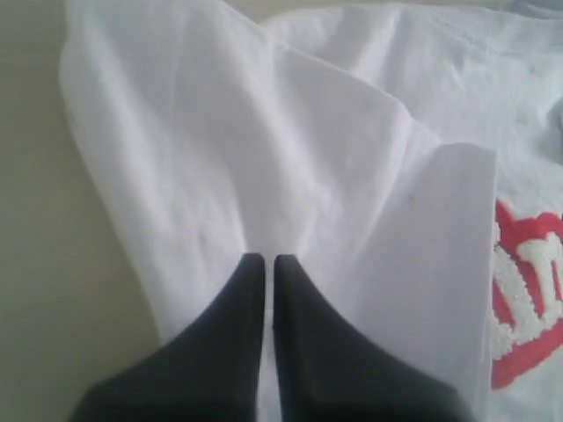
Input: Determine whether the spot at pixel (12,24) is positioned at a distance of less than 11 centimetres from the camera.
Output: No
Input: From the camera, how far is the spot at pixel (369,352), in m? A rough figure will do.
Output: 0.07
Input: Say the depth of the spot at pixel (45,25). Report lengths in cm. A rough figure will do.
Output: 15
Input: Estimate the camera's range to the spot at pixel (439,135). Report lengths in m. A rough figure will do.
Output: 0.20
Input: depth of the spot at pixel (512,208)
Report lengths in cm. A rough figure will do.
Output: 23
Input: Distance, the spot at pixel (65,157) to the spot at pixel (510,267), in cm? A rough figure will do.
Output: 21
